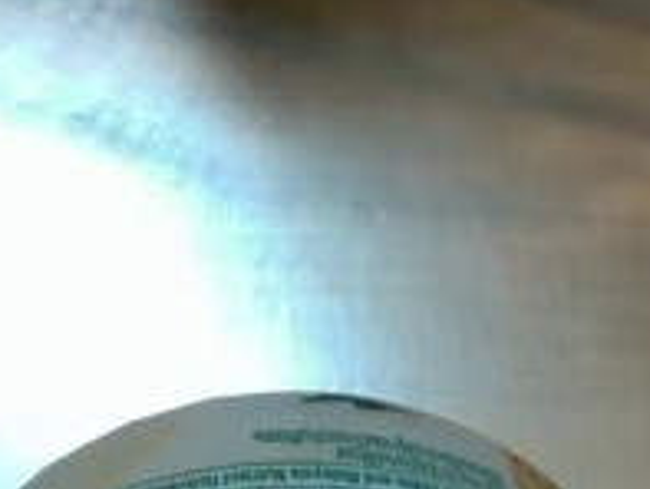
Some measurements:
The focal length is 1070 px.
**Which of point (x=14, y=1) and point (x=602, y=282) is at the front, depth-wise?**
Point (x=14, y=1).

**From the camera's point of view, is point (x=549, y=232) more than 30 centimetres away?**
No.

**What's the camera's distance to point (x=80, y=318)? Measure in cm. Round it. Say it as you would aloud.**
Seventeen centimetres.

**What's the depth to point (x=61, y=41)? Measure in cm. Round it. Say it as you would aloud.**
Fifteen centimetres.

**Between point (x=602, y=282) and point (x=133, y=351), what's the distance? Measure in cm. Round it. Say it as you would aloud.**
Eight centimetres.

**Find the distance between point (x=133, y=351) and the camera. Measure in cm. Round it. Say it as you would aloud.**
Eighteen centimetres.

